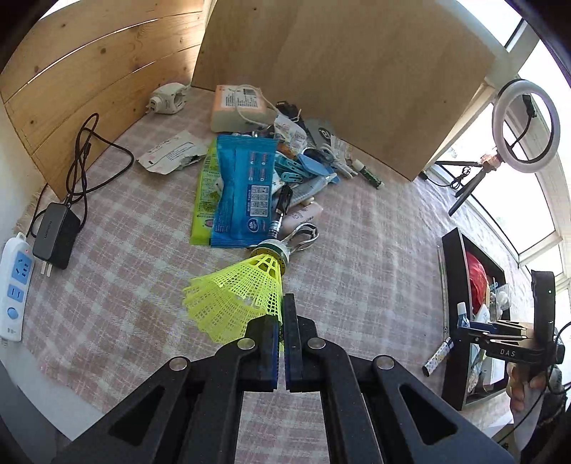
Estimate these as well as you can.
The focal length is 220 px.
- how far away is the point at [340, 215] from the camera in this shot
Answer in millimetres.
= 306
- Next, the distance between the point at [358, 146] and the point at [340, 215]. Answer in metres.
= 0.205
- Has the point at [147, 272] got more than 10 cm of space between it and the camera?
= yes
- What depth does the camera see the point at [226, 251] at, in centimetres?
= 23.2
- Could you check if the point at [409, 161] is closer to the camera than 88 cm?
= yes
